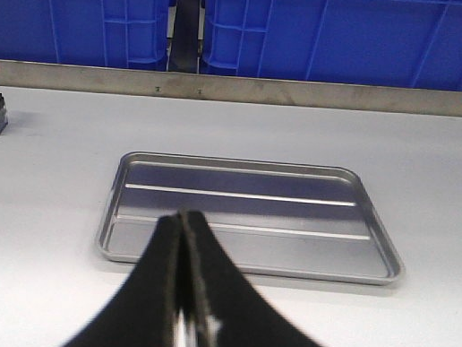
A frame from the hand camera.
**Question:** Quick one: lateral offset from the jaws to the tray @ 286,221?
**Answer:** 9.4cm right

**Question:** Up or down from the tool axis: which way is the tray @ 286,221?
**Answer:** down

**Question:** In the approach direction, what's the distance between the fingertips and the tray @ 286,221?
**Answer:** approximately 22.5cm

